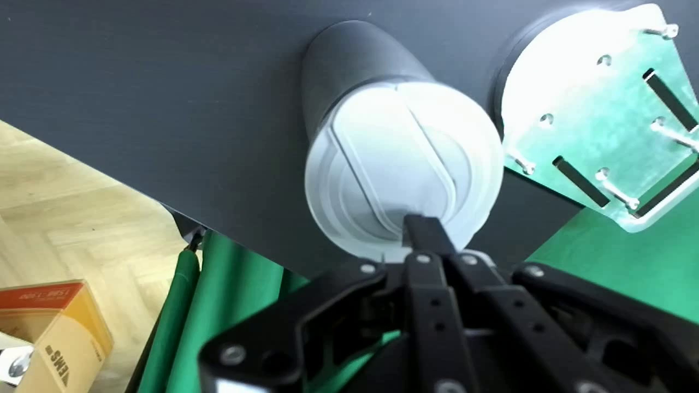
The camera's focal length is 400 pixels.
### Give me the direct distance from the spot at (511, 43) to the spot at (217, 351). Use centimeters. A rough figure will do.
39cm.

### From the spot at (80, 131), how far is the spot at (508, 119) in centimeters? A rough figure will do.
41cm.

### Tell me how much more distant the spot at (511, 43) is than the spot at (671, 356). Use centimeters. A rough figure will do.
29cm.

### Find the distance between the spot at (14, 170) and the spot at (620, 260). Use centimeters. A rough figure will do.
145cm.

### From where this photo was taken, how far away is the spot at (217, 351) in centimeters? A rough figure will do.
9cm.

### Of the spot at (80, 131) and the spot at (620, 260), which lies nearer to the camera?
The spot at (80, 131).

